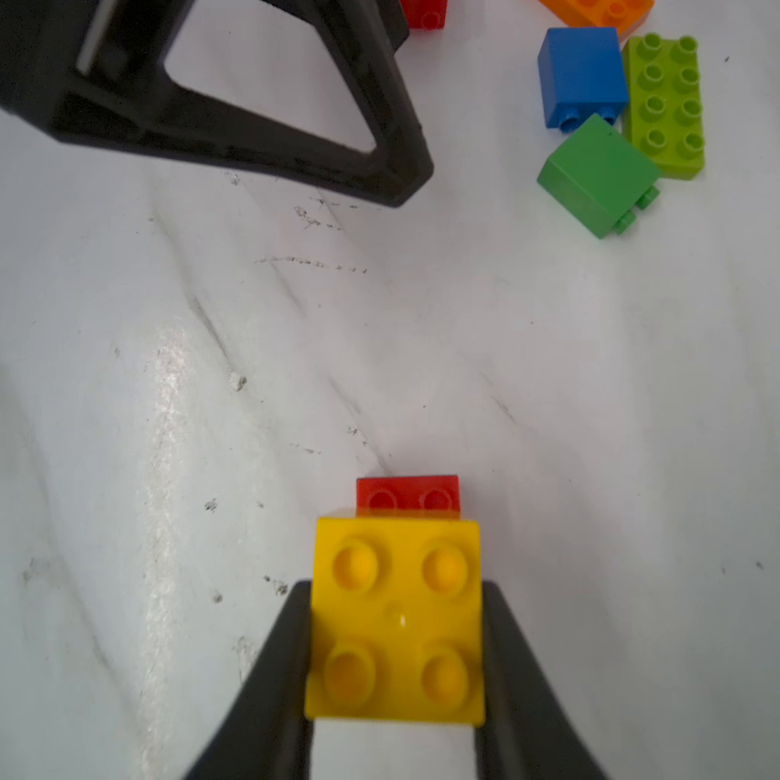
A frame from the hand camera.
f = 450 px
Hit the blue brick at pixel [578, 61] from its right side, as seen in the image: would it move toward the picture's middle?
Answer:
yes
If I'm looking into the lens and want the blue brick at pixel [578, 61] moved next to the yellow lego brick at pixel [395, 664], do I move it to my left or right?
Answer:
right
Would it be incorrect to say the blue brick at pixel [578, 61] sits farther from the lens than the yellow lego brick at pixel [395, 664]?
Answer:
no
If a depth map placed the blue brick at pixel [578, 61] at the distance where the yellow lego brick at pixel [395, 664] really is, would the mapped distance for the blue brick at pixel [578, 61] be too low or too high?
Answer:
too low
